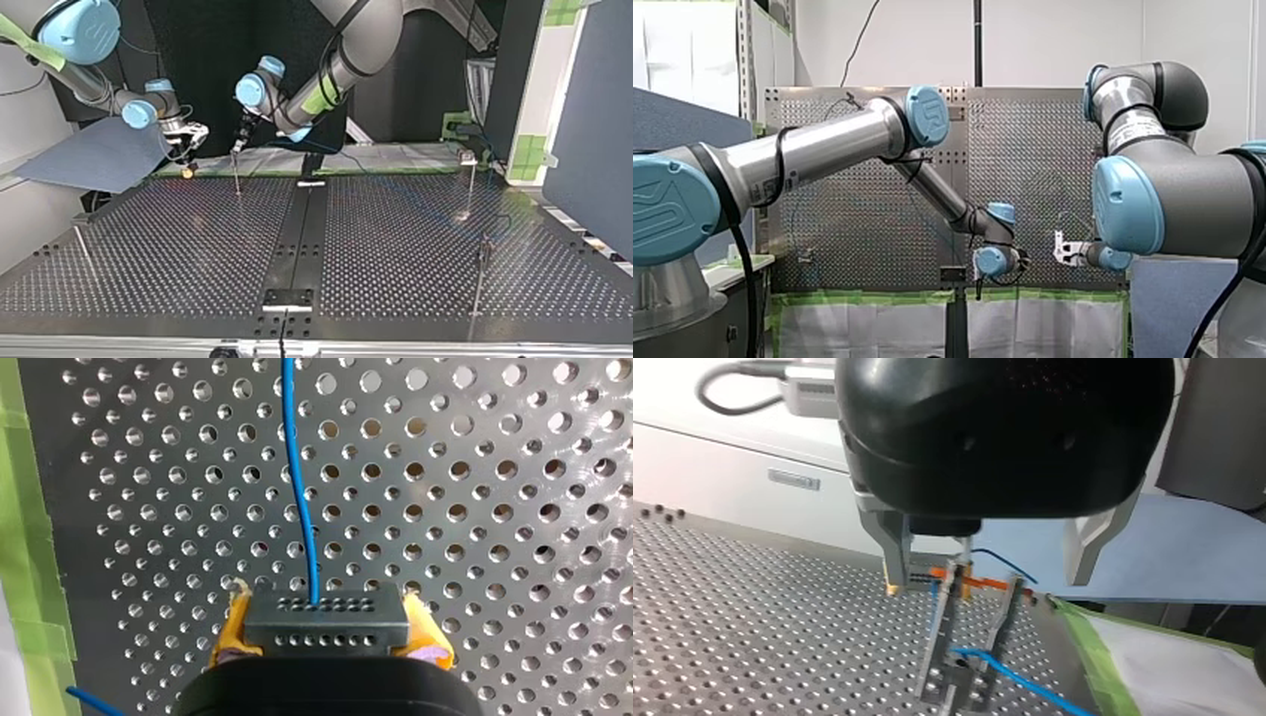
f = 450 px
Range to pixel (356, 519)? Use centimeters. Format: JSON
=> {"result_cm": 22.3}
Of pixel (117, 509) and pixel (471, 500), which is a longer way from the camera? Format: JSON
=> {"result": "pixel (117, 509)"}
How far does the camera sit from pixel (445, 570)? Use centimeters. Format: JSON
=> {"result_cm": 22.4}
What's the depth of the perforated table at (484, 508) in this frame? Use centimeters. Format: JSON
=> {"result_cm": 21.1}
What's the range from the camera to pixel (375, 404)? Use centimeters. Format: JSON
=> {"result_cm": 20.4}
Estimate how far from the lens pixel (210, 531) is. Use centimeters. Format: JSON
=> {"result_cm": 24.2}
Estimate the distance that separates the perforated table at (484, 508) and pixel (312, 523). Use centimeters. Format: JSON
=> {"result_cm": 8.3}
